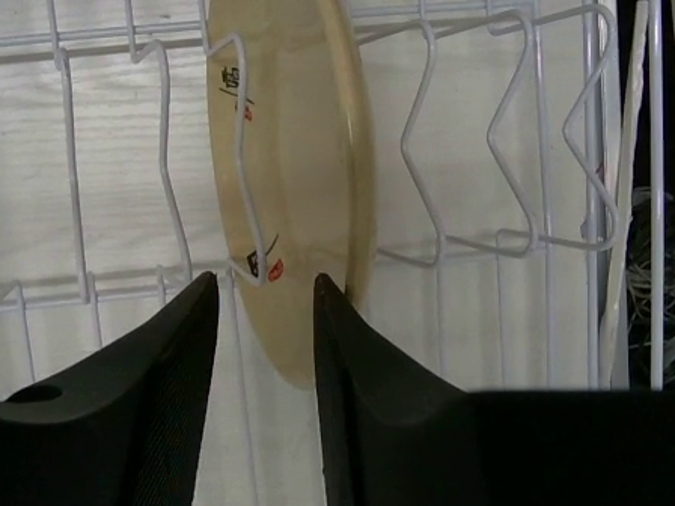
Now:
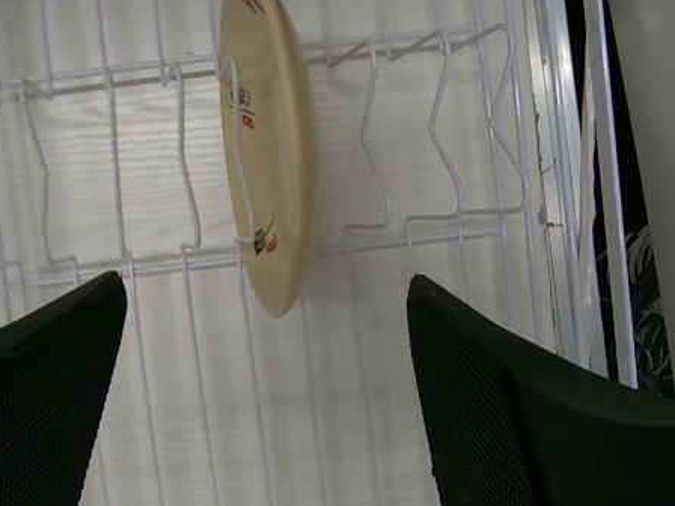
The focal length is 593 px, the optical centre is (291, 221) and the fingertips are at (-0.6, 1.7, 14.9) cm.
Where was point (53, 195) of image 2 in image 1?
out of view
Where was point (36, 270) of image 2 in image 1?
out of view
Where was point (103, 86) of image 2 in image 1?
[52, 56]
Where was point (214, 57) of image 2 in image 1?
[201, 25]
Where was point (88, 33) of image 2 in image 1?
out of view
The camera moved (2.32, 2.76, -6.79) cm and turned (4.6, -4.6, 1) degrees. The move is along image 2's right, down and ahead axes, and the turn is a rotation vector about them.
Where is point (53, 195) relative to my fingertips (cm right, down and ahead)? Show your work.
Match in image 1: out of view, so can't triangulate
Depth ≈ 34.4 cm
Right of the camera = (x − centre x) × depth ÷ focal length = (53 − 291) × 34.4 ÷ 593 = -13.8 cm
Down from the camera = (y − centre y) × depth ÷ focal length = (195 − 221) × 34.4 ÷ 593 = -1.5 cm
From the fingertips = (right, down, depth) − fingertips = (-13.8, -1.5, 34.4) − (-0.6, 1.7, 14.9) = (-13.2, -3.2, 19.5) cm
Between the fingers? no
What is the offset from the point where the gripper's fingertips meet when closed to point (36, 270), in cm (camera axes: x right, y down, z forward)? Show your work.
Match in image 1: out of view, so can't triangulate
Depth ≈ 34.7 cm
Right of the camera = (x − centre x) × depth ÷ focal length = (36 − 291) × 34.7 ÷ 593 = -14.9 cm
Down from the camera = (y − centre y) × depth ÷ focal length = (270 − 221) × 34.7 ÷ 593 = 2.9 cm
From the fingertips = (right, down, depth) − fingertips = (-14.9, 2.9, 34.7) − (-0.6, 1.7, 14.9) = (-14.3, 1.2, 19.8) cm
Between the fingers? no
